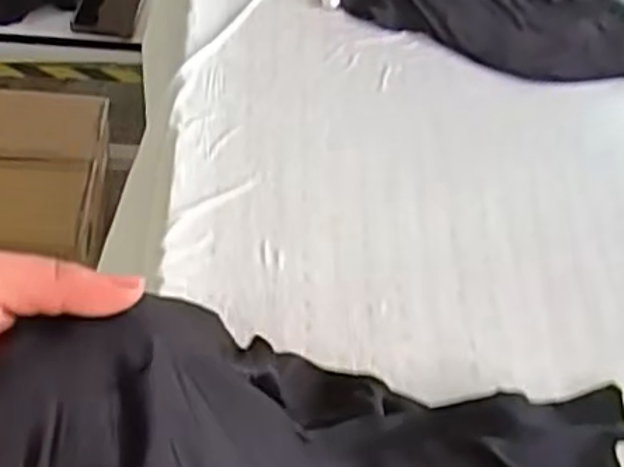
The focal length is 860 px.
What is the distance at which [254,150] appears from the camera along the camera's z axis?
769 mm

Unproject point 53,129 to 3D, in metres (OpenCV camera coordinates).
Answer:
(-0.471, -0.188, 1.512)

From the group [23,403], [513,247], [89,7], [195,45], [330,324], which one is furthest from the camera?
[89,7]

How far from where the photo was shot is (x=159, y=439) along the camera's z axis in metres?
0.339

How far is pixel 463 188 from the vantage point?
2.549 feet

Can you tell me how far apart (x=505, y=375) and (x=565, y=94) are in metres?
0.335

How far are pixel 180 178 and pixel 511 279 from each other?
28.6 cm

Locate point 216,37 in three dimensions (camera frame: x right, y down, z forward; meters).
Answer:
(-0.097, -0.200, 0.854)

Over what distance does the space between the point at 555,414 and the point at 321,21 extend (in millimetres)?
463

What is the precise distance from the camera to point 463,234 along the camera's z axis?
748 mm

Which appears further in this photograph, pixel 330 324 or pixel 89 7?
pixel 89 7

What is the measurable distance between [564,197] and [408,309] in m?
0.190

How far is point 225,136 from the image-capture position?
77.1cm

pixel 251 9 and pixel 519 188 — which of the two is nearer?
pixel 519 188

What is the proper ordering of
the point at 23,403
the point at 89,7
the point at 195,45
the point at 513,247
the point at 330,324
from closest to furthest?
the point at 23,403 → the point at 330,324 → the point at 513,247 → the point at 195,45 → the point at 89,7

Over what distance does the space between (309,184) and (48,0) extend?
1.757 feet

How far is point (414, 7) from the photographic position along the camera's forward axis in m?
0.902

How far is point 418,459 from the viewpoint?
59.1cm

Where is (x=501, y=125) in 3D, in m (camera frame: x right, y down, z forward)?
(0.176, -0.102, 0.824)

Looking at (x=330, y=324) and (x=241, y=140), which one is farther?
(x=241, y=140)

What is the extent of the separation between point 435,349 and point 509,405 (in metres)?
0.069

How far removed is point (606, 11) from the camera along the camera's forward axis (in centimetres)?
93.7

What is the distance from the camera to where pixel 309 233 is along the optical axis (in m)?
0.720
